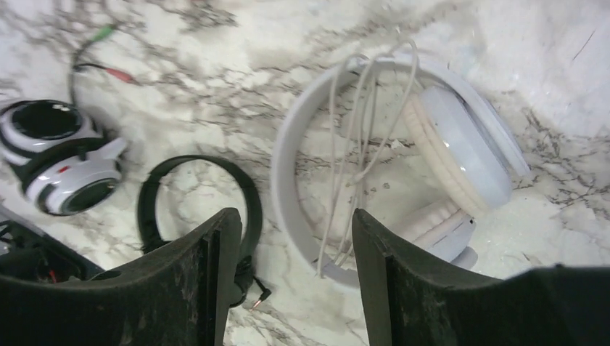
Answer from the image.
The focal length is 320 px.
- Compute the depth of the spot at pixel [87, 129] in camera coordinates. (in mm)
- That's 370mm.
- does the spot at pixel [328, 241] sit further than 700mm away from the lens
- nope
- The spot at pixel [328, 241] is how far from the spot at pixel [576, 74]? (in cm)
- Roughly 23.2cm in a straight line.
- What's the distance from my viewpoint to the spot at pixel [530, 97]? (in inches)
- Roughly 8.8in from the viewpoint.
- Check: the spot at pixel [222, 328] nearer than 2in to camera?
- nope
